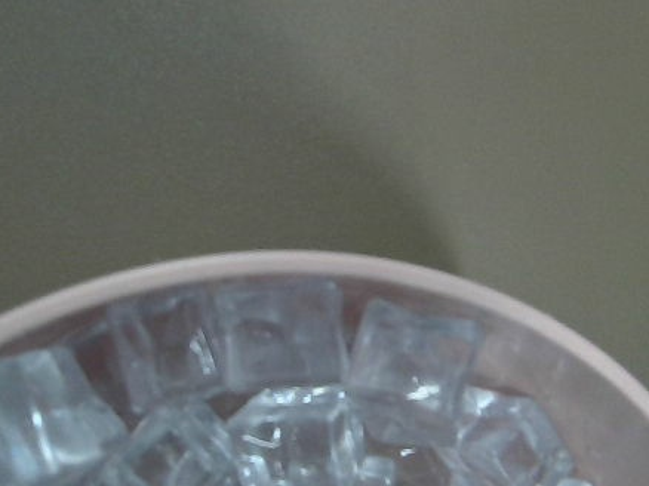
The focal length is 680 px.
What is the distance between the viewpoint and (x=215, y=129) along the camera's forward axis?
0.202 metres

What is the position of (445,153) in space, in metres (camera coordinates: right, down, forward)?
(0.038, -0.028, 0.218)

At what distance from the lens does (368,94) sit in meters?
0.211

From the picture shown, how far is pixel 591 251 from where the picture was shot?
23.2cm

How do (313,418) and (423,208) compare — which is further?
(423,208)

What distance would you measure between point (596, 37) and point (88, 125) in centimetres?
16.0

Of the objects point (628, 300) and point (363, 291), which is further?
point (628, 300)

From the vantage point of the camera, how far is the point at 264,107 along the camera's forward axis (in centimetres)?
20.4

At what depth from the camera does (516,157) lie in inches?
8.79

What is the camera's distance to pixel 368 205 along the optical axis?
21.4 cm

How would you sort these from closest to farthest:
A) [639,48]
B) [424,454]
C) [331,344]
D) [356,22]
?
[331,344] → [424,454] → [356,22] → [639,48]

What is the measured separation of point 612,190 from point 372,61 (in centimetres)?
9.2

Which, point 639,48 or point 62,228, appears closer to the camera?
point 62,228

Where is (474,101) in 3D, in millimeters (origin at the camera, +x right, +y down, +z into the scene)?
(47, -44, 218)

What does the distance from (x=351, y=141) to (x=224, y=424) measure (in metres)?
0.097

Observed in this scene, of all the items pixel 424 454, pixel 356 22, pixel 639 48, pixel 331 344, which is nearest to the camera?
pixel 331 344

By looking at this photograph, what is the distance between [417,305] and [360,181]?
68mm

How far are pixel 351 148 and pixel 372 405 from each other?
8.4 cm

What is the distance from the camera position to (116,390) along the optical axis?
142mm

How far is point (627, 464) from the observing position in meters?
0.196

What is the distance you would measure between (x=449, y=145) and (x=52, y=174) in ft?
0.392

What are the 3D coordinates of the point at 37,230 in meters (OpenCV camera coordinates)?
(-0.082, -0.004, 0.193)

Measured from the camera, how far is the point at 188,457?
0.152 meters
